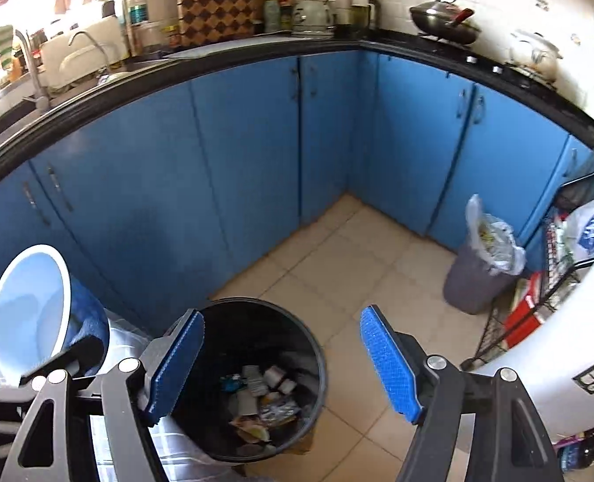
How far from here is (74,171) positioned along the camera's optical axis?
1.235 ft

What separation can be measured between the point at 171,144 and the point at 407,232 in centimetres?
106.8

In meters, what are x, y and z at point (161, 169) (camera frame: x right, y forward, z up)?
(-0.306, 0.544, 0.163)

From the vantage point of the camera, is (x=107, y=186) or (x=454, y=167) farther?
(x=454, y=167)

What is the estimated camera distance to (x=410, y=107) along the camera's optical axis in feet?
2.788

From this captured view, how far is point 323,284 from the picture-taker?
101.8 centimetres

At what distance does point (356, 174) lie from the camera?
1.238m

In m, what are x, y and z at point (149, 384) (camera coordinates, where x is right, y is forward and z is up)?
(-0.044, 0.064, -0.043)

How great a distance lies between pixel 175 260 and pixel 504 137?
1.117 meters

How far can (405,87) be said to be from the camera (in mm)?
812

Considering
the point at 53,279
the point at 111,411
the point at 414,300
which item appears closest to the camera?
the point at 111,411

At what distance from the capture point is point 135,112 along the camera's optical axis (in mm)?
423

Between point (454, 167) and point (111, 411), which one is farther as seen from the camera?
point (454, 167)

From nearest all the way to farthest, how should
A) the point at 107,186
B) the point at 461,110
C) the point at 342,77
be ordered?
the point at 107,186 → the point at 461,110 → the point at 342,77

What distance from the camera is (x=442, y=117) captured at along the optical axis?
782 mm

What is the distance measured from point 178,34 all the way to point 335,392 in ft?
4.340

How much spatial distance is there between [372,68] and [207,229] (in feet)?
2.750

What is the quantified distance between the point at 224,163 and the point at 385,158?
70.5cm

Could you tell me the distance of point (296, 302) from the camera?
0.963 m

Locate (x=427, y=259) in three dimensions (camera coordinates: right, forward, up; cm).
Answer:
(57.7, 109.8, -8.0)

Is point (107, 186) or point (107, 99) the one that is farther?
point (107, 186)

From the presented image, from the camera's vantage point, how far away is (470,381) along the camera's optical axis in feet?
0.222

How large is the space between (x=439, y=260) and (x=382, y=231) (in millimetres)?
300
